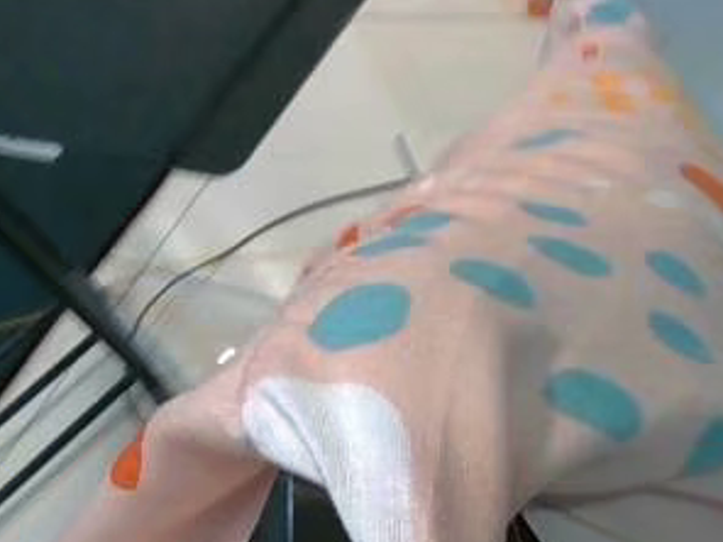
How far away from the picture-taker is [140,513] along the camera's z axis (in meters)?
0.137

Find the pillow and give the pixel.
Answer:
(541,303)

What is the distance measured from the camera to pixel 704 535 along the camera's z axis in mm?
130

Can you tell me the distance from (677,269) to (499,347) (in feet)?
0.258

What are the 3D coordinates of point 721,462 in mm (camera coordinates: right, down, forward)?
(48, 26, 135)

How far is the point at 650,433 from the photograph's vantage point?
0.121 meters

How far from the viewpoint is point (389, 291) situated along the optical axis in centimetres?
11.9

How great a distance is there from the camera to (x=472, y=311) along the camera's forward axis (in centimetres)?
11.4

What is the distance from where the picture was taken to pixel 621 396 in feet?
0.403

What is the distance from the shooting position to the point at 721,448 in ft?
0.439

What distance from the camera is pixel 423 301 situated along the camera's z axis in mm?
115

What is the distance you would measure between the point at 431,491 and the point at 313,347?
0.092ft

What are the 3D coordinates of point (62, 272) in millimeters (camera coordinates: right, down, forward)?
(-317, 2, 1034)
